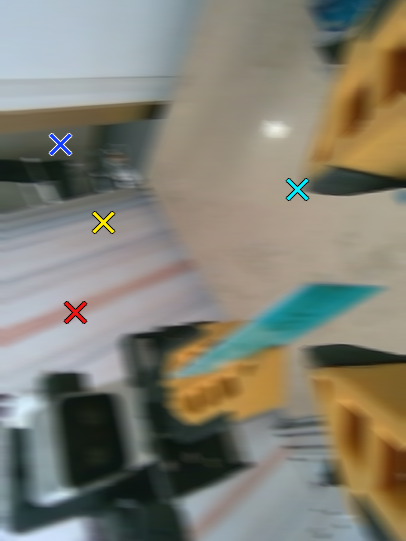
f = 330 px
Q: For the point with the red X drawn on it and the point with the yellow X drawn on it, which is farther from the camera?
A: the point with the yellow X drawn on it
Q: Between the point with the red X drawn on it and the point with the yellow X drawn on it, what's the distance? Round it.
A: around 26cm
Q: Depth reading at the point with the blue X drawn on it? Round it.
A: around 263cm
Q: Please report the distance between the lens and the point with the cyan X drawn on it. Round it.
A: around 53cm
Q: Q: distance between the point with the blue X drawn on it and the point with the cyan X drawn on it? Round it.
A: around 260cm
